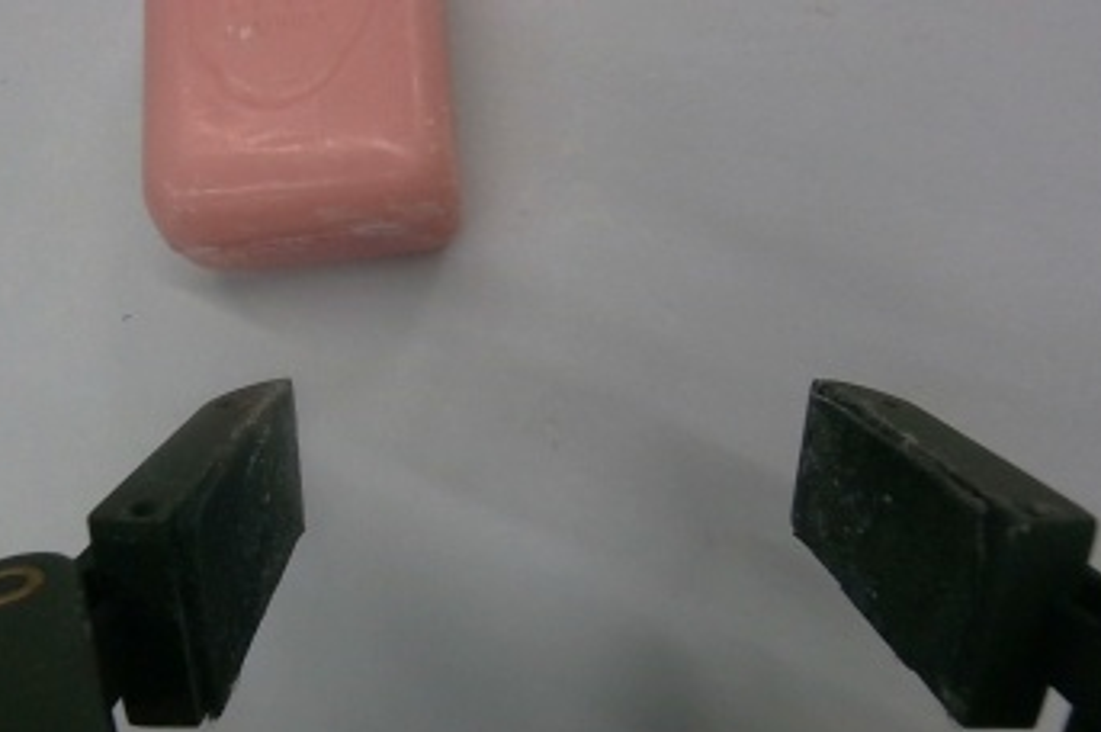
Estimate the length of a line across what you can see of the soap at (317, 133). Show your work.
Real size ≈ 5.0 cm
Endpoints: (146, 133), (454, 133)
Apparent size = 454 − 146 = 308 px
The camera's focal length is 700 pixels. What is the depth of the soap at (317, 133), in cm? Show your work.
Distance = focal length × real size / apparent size = 700 × 5.0 / 308 = 11.4 cm
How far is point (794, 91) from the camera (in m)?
0.13
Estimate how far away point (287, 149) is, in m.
0.11
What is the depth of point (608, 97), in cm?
13.7
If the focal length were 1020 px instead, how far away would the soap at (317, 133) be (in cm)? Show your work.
Distance = focal length × real size / apparent size = 1020 × 5.0 / 308 = 16.6 cm
